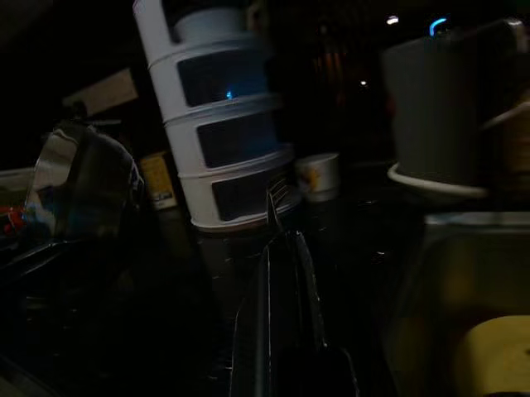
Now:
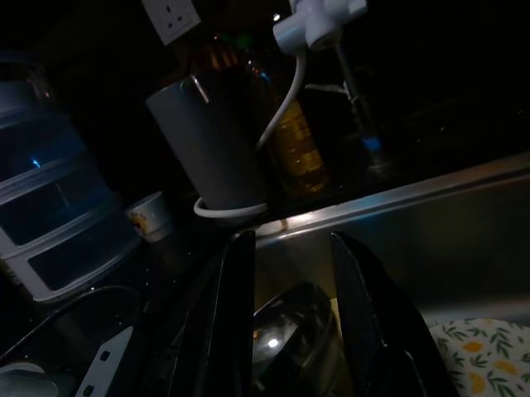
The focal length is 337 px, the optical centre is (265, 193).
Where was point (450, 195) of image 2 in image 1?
out of view
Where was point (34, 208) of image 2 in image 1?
[228, 136]
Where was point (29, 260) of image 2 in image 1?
[212, 185]
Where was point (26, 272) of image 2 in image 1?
[201, 195]
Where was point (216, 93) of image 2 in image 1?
[469, 56]
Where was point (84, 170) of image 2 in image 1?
[274, 113]
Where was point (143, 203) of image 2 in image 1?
[319, 159]
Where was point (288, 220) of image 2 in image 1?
[504, 215]
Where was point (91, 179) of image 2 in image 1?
[277, 123]
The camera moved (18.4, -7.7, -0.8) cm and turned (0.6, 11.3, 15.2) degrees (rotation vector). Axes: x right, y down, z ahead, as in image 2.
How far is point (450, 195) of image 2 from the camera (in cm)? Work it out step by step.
In image 1: out of view, so can't triangulate
Depth by eye ≈ 39.5 cm
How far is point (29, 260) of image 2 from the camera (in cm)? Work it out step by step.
In image 1: (212, 185)
Lens distortion: small
Without the rotation = (212, 185) rotated by (-0.6, -11.3, -15.2) degrees = (142, 212)
Disparity in x = 142 - 29 = 113 px
Pixels from centre = 142 - 265 = -123 px
Depth = (focal length * move right - pixels from centre * move ahead) / disparity = (337 * 18.4 - (-123) * (-0.8)) / 113 = (6200.8 - 98.4) / 113 = 6102.4 / 113 = 54.0 cm
